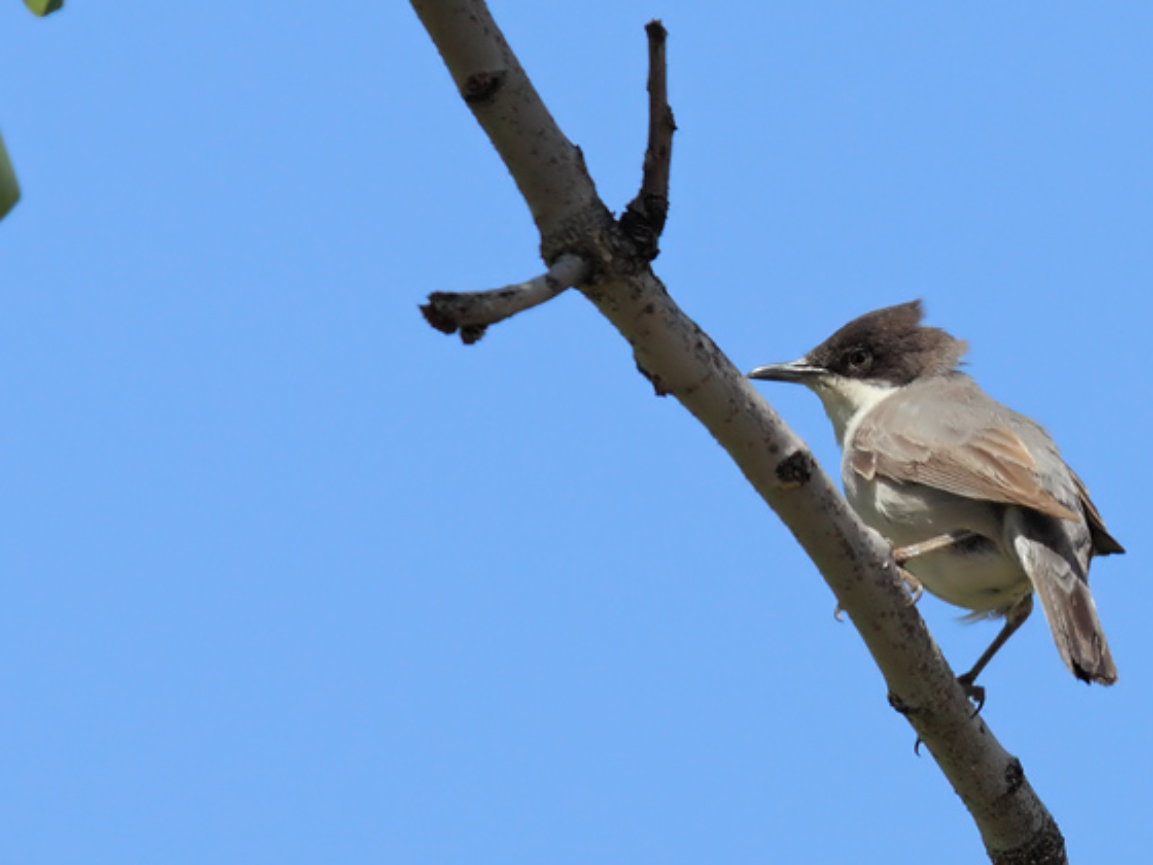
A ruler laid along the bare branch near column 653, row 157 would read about 6.5 cm.
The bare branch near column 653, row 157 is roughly 0.7 cm across.
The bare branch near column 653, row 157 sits 64.0 cm from the camera.
